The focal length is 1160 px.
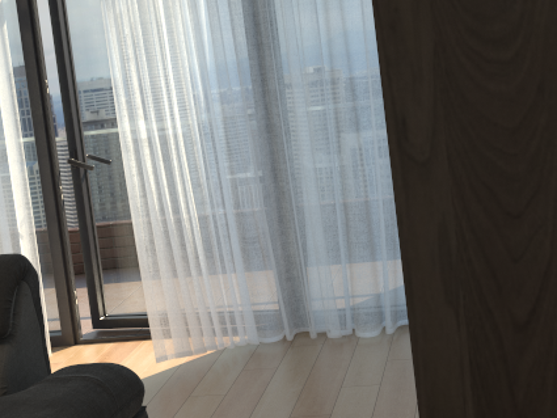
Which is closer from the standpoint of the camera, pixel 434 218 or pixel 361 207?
pixel 434 218

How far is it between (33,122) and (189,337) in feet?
4.53

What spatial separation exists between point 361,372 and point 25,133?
2130 millimetres

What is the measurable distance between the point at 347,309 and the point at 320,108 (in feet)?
3.04

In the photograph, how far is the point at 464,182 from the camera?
0.78 m

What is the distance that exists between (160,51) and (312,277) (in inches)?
49.1

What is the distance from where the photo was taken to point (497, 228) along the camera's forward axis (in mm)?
786

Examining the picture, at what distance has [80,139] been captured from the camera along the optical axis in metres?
5.89

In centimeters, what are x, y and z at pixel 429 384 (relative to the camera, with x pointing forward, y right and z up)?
(81, 10, -12)

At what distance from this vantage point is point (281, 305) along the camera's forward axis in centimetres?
531

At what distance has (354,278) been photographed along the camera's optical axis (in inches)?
206

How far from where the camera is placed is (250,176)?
17.6 feet

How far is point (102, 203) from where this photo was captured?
19.4 ft

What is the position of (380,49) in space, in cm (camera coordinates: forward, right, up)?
(78, 7, 11)

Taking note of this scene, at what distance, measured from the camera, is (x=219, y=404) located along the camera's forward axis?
181 inches

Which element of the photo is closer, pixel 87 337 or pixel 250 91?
pixel 250 91

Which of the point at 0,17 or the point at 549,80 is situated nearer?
the point at 549,80

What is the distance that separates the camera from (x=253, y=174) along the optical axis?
17.6 feet

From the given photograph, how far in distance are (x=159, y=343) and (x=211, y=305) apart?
0.30 m

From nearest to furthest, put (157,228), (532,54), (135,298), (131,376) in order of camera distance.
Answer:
(532,54) < (131,376) < (157,228) < (135,298)

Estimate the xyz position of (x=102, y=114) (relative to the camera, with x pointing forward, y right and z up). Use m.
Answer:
(5.82, -0.88, 0.48)

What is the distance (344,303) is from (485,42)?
458 centimetres

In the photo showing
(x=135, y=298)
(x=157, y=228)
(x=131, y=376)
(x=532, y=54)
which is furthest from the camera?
(x=135, y=298)
